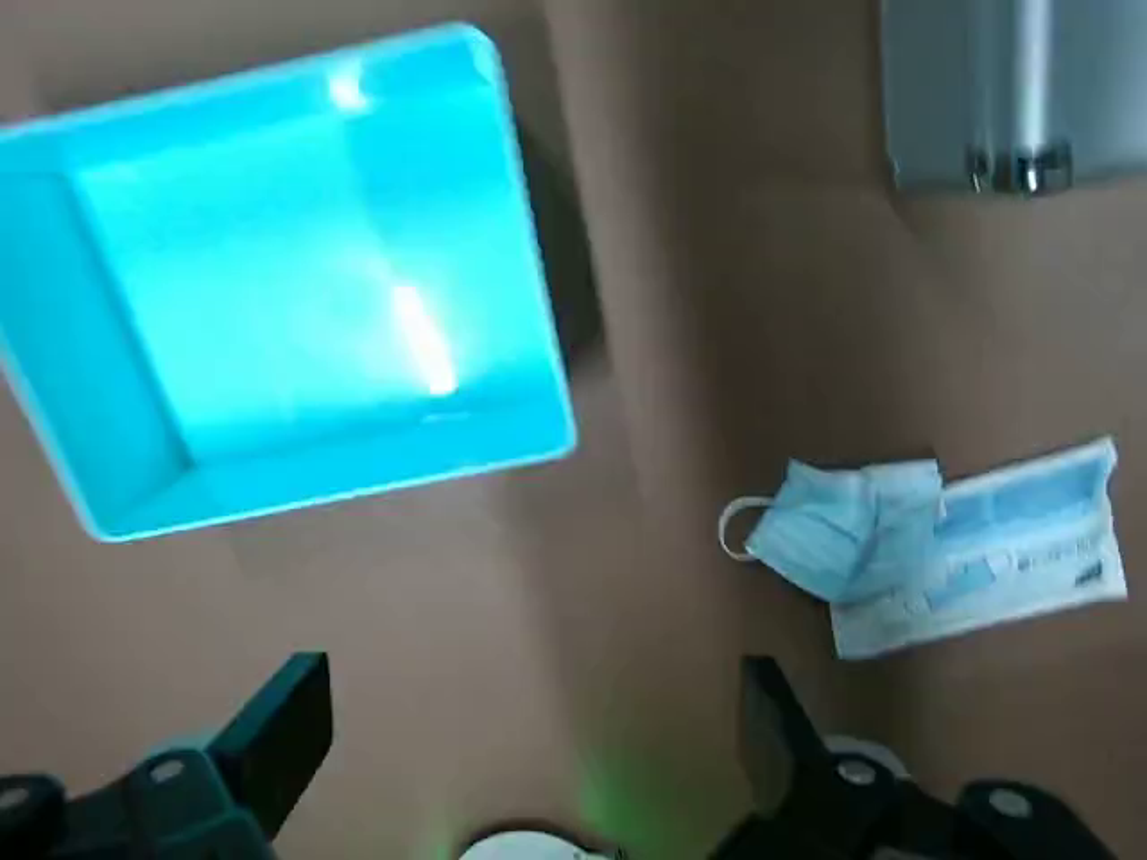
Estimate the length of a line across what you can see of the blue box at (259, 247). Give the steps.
Real span ~ 24.4 cm
Edge pixels: (226, 78), (310, 502)
Span in the image = sqrt((310 - 226)**2 + (502 - 78)**2) = 432 px
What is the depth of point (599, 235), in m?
0.484
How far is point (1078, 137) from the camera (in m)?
0.329
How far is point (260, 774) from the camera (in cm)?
11.1
